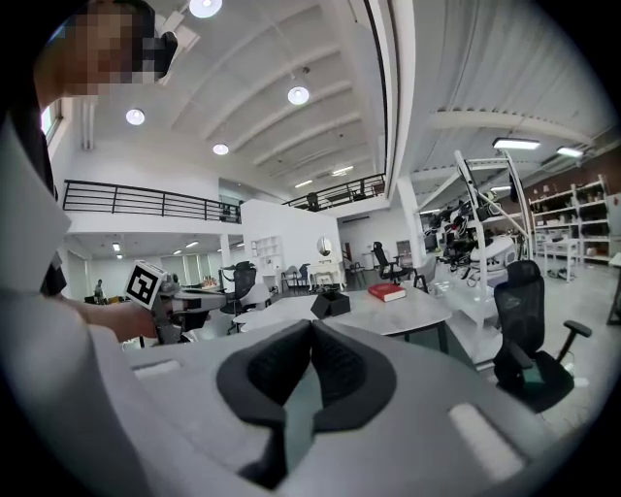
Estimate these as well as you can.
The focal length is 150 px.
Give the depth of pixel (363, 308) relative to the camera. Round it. approx. 86 centimeters
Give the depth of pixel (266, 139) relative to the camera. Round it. approx. 559 centimeters
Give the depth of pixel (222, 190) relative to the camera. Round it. approx. 627 centimeters
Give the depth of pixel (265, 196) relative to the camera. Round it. approx. 841 centimeters
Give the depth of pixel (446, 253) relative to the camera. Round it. approx. 148 centimeters
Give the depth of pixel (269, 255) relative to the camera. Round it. approx. 517 centimeters
